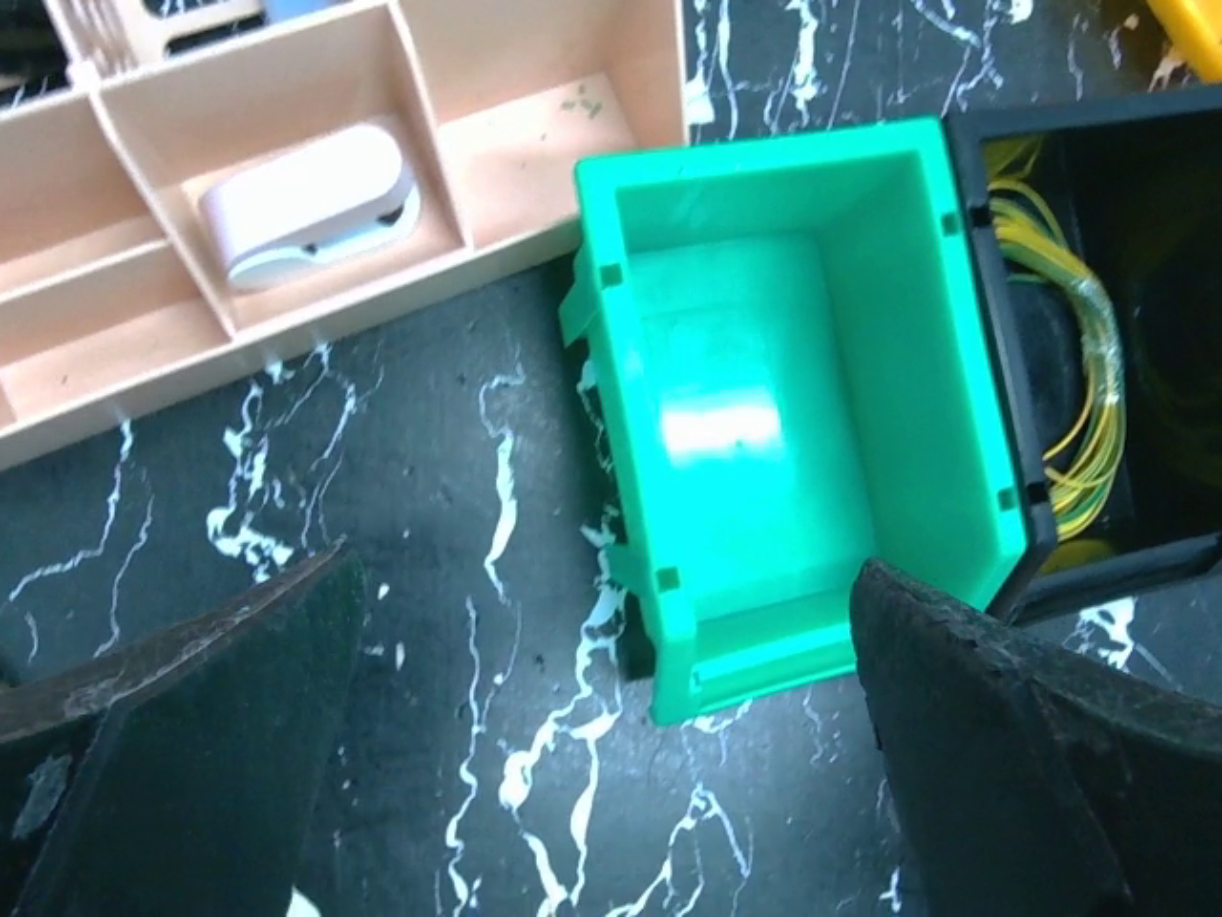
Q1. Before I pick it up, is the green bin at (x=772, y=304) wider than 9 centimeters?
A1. Yes

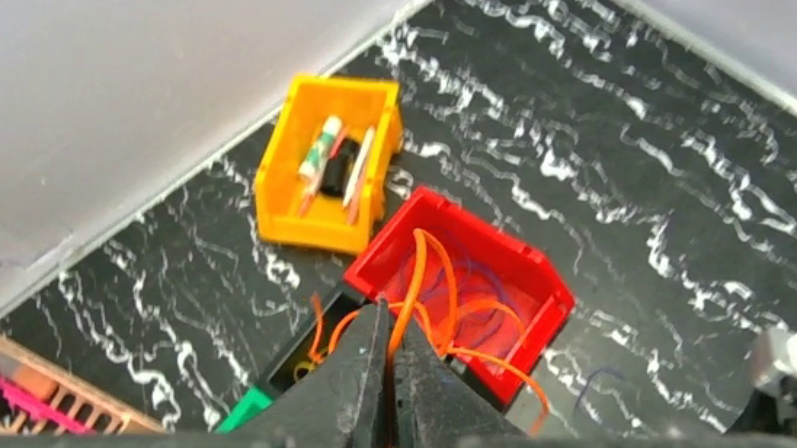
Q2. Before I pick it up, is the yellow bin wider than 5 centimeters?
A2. Yes

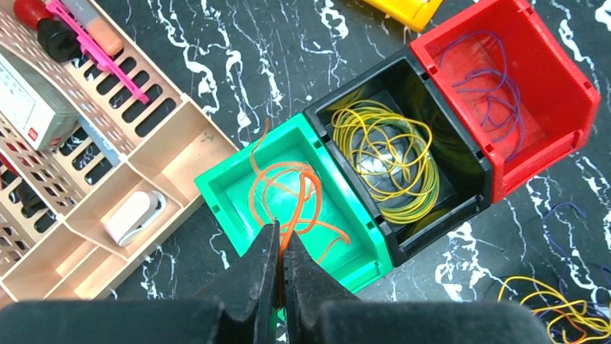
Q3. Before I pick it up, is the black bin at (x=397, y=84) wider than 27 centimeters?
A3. No

